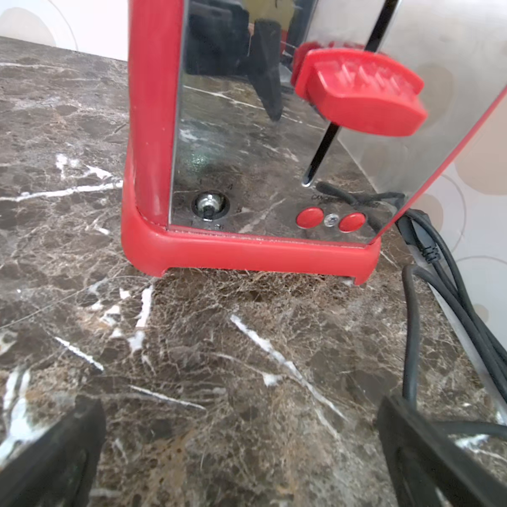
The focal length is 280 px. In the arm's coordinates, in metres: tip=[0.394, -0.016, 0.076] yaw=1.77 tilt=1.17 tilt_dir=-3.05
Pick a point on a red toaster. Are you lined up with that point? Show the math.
Red toaster: at (254, 131)
Spot straight below the gripper: (210, 443)
Error right in the picture ≈ -0.007 m (as if seen from straight overhead; perspective puts the point's pixel right of the landing spot)
Error up in the picture ≈ 0.091 m
Picture right, in the arm's axes = (cos(yaw), sin(yaw)) = (cos(1.77), sin(1.77)) = (-0.198, 0.980)
Picture up, in the arm's axes = (-sin(yaw), cos(yaw)) = (-0.980, -0.198)
Move = error right × picture right + error up × picture up = -0.007 × (-0.198, 0.980) + 0.091 × (-0.980, -0.198) = (-0.088, -0.025) m
Goal = tip + move = (0.394, -0.016) + (-0.088, -0.025) = (0.306, -0.041) m
Distance to move = √((-0.088)² + (-0.025)²) = 0.091 m
Lined up (within 0.02 m)? 0.091 ≥ 0.02, so no
